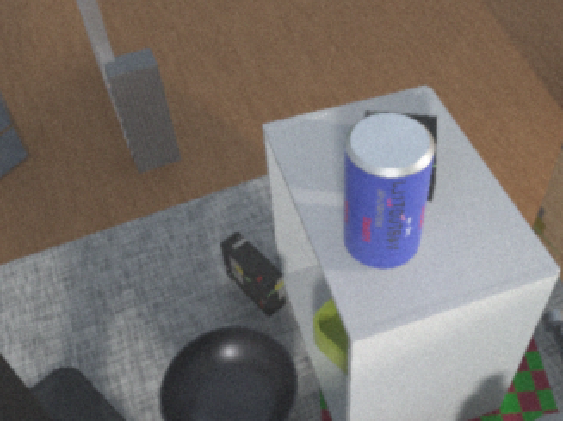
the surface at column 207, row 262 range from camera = 89.0 cm.
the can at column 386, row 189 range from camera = 46.0 cm.
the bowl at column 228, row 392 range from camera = 76.8 cm.
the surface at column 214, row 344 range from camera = 78.2 cm.
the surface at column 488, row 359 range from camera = 61.6 cm.
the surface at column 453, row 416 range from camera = 70.4 cm.
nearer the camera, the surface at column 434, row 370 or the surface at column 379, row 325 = The surface at column 379, row 325.
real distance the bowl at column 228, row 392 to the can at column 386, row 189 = 40.3 cm.
